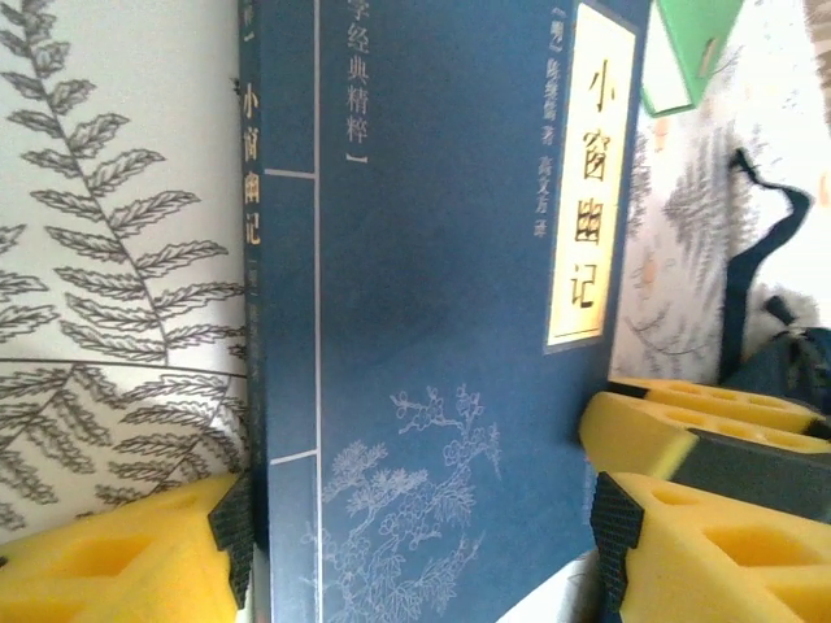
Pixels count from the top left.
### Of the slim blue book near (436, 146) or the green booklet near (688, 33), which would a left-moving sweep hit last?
The slim blue book

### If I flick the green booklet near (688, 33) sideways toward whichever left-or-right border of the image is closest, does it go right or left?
Right

